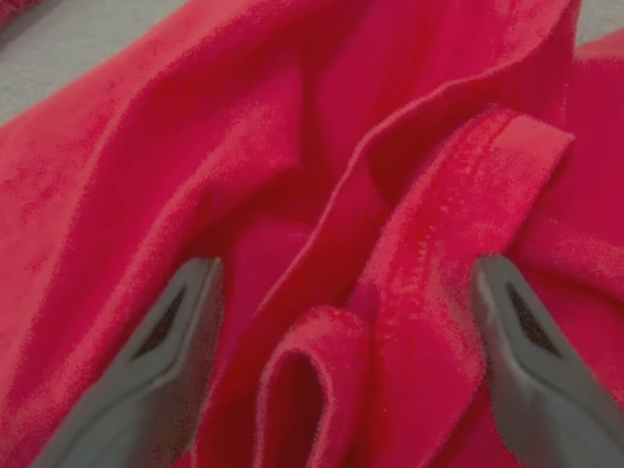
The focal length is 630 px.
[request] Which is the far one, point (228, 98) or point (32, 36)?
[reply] point (32, 36)
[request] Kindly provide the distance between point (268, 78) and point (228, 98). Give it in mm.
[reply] 11 millimetres
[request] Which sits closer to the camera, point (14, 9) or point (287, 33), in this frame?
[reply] point (287, 33)
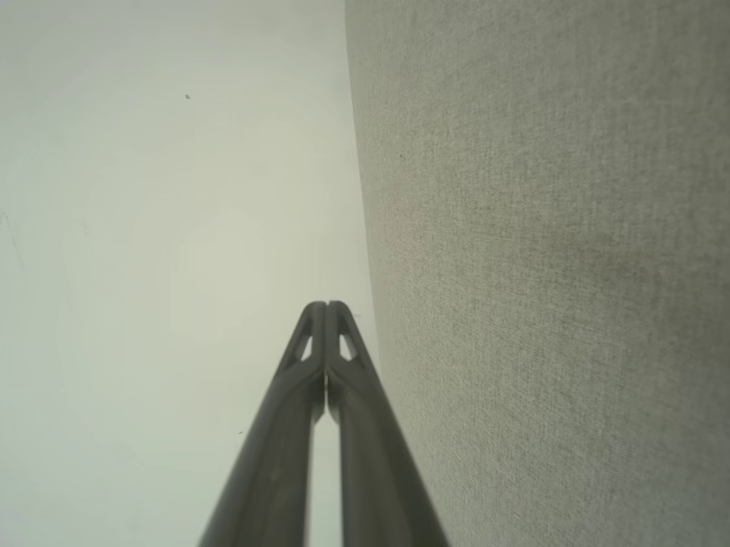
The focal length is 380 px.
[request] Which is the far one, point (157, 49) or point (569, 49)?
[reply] point (157, 49)
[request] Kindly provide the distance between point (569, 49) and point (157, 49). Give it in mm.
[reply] 519 millimetres
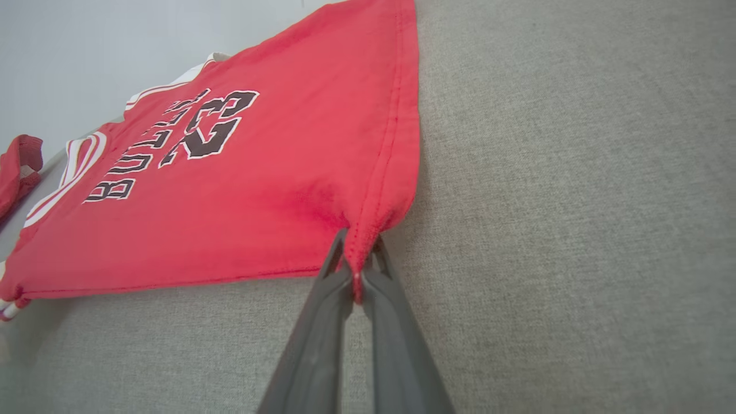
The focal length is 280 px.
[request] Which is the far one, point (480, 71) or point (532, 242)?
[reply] point (480, 71)
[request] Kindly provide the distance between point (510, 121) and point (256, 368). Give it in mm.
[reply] 175 millimetres
